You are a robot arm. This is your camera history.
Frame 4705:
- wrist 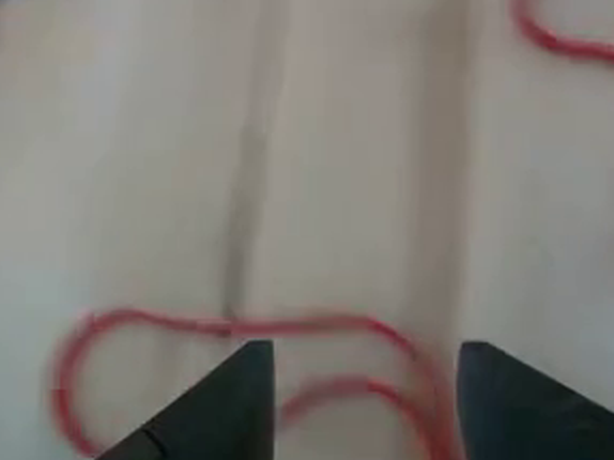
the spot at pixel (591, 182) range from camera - 13.0 cm.
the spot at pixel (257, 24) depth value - 15.9 cm.
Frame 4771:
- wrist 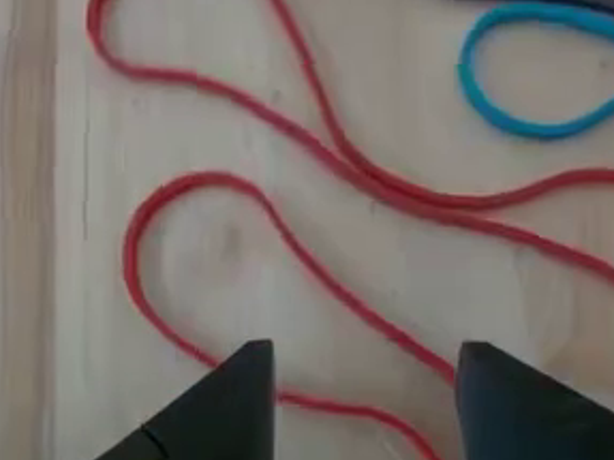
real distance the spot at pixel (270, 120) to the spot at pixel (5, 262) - 5.8 cm.
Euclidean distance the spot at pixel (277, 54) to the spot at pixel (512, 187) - 5.4 cm.
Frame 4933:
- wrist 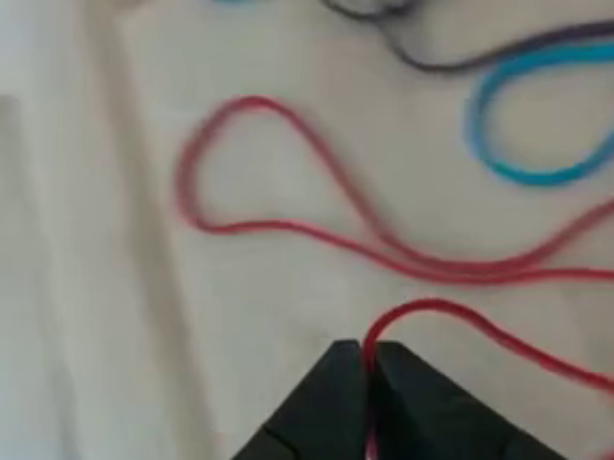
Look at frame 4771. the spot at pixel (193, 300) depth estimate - 12.9 cm.
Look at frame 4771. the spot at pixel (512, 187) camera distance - 13.3 cm.
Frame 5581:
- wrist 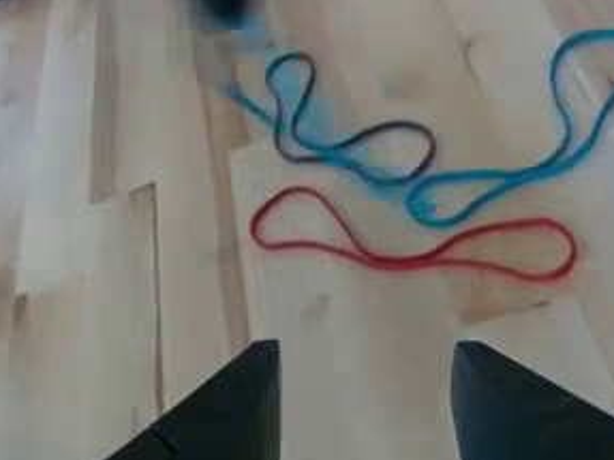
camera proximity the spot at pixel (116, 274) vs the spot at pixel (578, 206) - The spot at pixel (578, 206).
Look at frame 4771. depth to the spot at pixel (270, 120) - 13.7 cm.
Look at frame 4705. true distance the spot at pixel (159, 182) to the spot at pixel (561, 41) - 8.9 cm.
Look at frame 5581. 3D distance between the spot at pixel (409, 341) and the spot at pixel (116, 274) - 15.8 cm.
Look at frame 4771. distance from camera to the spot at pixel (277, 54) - 14.1 cm.
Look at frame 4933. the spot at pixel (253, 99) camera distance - 17.7 cm.
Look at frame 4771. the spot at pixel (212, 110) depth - 13.8 cm.
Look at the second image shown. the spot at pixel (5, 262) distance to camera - 13.2 cm.
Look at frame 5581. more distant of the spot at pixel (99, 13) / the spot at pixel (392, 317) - The spot at pixel (99, 13).
